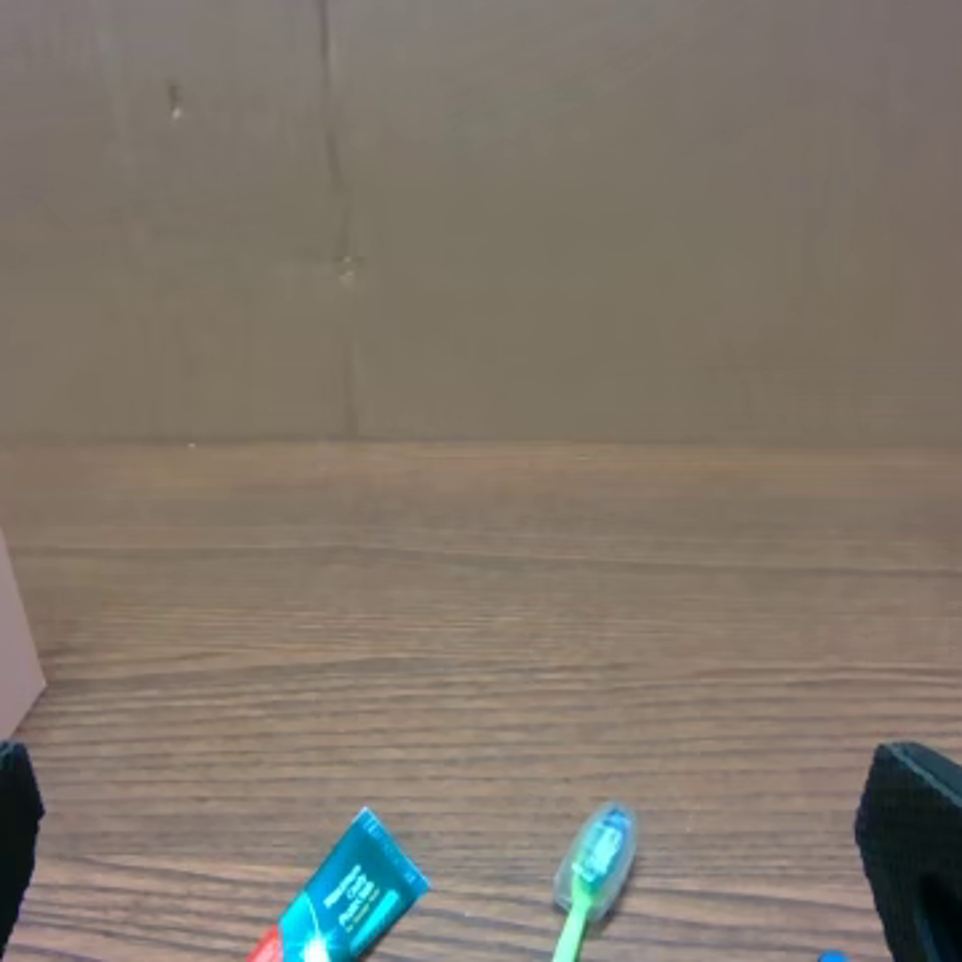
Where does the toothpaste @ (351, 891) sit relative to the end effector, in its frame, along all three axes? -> left: 28mm, down: 165mm, forward: 125mm
